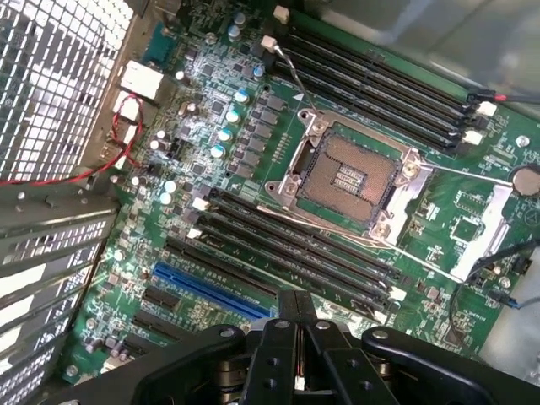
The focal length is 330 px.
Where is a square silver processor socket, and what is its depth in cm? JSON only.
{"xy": [347, 174], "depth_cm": 23.3}
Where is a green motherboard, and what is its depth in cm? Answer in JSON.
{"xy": [211, 119], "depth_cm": 23.5}
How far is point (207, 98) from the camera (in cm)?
23.4
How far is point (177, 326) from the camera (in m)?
0.248
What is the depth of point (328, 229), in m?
0.225
